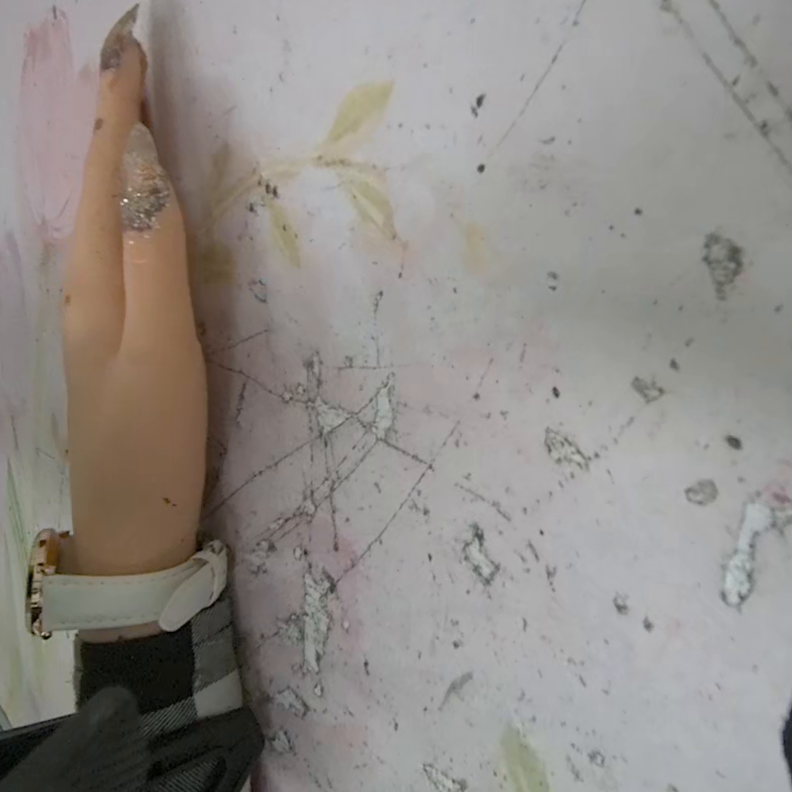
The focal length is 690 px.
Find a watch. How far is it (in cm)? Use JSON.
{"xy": [72, 601], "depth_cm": 23.0}
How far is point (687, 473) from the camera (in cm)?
13.3
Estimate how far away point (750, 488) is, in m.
0.125
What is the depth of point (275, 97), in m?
0.214
